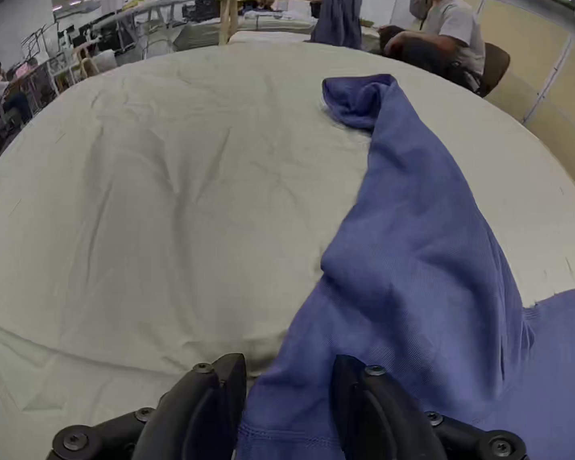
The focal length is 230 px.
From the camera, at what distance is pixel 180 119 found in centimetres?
19.8

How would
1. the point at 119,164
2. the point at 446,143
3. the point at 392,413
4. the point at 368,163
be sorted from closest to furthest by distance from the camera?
1. the point at 392,413
2. the point at 119,164
3. the point at 368,163
4. the point at 446,143

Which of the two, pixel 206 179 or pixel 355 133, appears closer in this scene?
pixel 206 179

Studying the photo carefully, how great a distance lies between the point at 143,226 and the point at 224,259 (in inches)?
2.36

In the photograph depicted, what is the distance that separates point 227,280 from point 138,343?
0.06 meters

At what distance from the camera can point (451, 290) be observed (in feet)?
0.46

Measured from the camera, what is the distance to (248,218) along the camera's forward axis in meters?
0.13

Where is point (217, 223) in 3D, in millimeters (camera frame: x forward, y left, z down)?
(129, 41, -4)

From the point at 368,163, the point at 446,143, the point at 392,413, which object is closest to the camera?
the point at 392,413

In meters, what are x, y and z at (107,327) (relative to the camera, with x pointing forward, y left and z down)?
(0.088, 0.095, 0.048)

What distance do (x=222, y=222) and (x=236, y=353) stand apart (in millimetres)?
73

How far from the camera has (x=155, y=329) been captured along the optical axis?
0.301 feet

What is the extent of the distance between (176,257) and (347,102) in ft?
0.71

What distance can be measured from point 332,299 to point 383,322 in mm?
39

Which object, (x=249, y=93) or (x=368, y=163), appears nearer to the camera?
(x=368, y=163)

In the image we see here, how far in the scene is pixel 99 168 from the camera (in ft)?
0.51

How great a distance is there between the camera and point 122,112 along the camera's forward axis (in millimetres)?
219

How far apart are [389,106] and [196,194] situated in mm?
226

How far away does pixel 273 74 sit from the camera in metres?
0.28

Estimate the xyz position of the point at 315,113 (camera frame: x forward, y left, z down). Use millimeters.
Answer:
(216, -28, -120)

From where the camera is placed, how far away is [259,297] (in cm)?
10.6

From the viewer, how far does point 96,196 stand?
0.14m

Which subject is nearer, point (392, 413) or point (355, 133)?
point (392, 413)
